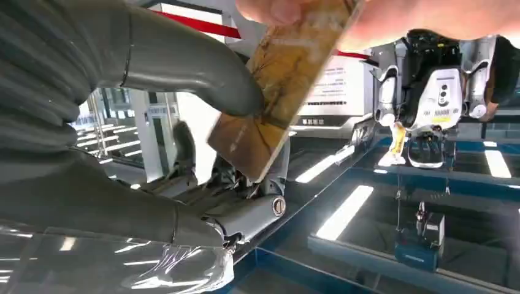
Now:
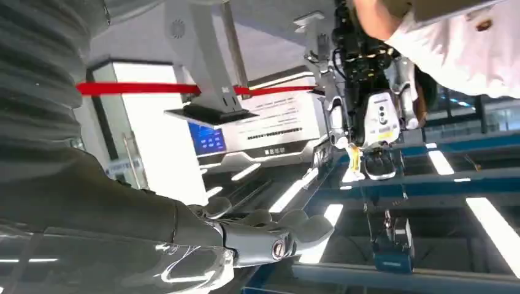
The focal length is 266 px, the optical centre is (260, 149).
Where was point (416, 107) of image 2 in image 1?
[485, 94]
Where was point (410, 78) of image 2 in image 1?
[490, 56]
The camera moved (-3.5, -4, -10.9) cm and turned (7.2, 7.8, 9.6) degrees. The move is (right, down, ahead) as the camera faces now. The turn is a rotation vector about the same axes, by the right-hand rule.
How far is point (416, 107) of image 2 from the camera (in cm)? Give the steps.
In image 1: (485, 94)
Lens distortion: small
With the camera's turn undone = (485, 94) rotated by (-7.2, -7.8, -9.6) degrees = (417, 102)
Shift in y = 102 - 107 = -5 px, too small to triangulate
Estimated depth ≈ 213.1 cm
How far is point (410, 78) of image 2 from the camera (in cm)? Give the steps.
In image 1: (490, 56)
Lens distortion: small
With the camera's turn undone = (490, 56) rotated by (-7.2, -7.8, -9.6) degrees = (413, 70)
Shift in y = 70 - 78 = -8 px, too small to triangulate
Estimated depth ≈ 205.9 cm
